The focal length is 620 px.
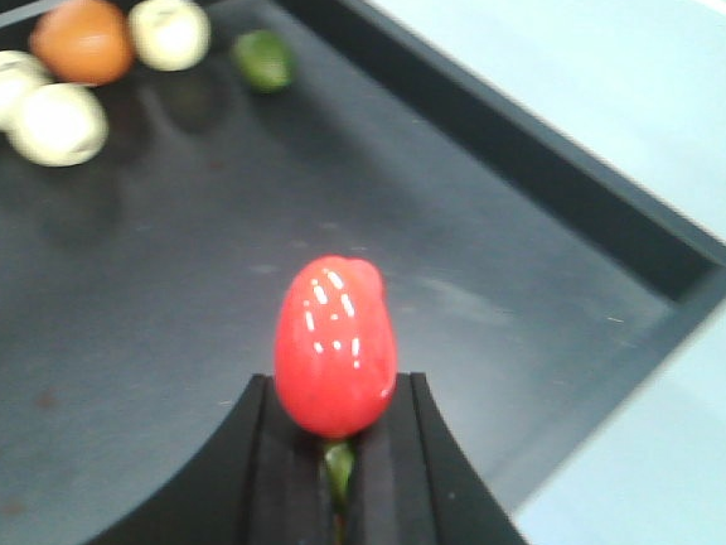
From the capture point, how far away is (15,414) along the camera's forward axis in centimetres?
48.5

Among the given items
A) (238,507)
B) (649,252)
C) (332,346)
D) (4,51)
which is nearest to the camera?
(238,507)

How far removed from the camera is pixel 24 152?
0.648 m

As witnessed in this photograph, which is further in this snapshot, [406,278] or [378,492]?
[406,278]

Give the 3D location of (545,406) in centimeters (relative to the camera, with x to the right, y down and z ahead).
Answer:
(14.6, 10.8, 51.3)

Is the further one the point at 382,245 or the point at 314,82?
the point at 314,82

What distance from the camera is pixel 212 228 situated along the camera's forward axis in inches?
23.73

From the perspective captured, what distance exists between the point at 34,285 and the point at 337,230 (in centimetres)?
28.3

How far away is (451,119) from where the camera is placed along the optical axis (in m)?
0.680

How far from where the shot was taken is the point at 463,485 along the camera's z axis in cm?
8.9

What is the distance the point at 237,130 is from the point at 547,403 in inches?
16.82

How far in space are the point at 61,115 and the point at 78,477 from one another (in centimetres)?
34.2

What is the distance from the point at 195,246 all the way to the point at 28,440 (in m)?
0.215

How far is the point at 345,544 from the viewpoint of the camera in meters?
0.082

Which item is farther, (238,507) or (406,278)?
(406,278)

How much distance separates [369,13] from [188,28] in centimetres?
20.9

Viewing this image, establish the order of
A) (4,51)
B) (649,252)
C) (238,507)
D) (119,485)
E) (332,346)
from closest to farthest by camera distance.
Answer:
1. (238,507)
2. (332,346)
3. (119,485)
4. (649,252)
5. (4,51)

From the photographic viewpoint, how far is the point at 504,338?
0.547m

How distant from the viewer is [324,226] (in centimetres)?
61.3

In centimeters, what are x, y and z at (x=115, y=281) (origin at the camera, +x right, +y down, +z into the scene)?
(-22.7, 0.9, 56.1)

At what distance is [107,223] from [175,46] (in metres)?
0.237

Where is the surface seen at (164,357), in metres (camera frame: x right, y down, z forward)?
(-0.168, 0.072, 0.521)

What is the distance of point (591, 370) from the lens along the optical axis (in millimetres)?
534
